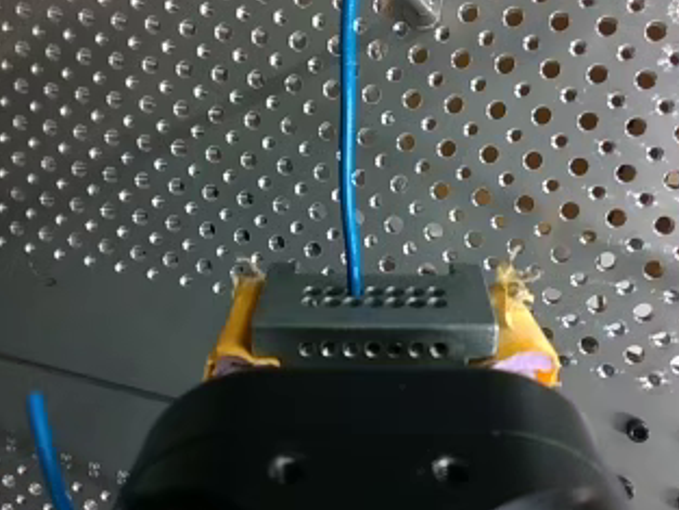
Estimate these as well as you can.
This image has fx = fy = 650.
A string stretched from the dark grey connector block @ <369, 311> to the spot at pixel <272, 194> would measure 0.25 m.
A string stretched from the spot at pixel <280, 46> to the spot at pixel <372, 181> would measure 0.08 m.
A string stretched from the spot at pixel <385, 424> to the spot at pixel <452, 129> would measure 0.26 m.
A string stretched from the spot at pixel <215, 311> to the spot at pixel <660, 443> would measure 0.24 m.
